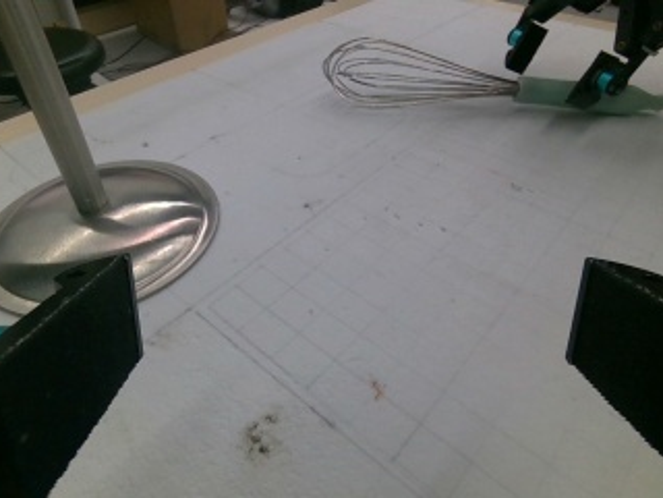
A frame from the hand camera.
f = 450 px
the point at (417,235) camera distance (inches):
11.1
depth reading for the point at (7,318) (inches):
8.9
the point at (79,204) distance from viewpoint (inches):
10.3
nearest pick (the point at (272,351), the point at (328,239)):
point at (272,351)
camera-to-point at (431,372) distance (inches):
8.3
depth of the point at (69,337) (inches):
2.7
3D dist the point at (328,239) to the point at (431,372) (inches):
4.1
